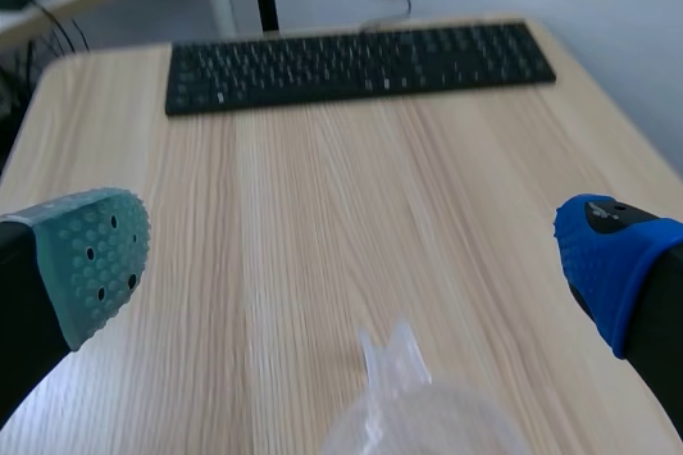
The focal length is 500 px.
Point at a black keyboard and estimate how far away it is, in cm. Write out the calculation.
Position in the image: (426, 60)
Endpoints: (168, 80), (541, 52)
Size in the image = sqrt((541 - 168)^2 + (80 - 52)^2) = 374 px
True size: about 40.9 cm
Depth = focal length * true size / size in the image = 500 * 40.9 / 374 = 54.7 cm
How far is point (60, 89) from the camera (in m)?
0.53
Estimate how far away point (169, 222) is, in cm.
40.8
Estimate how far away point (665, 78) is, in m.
0.63
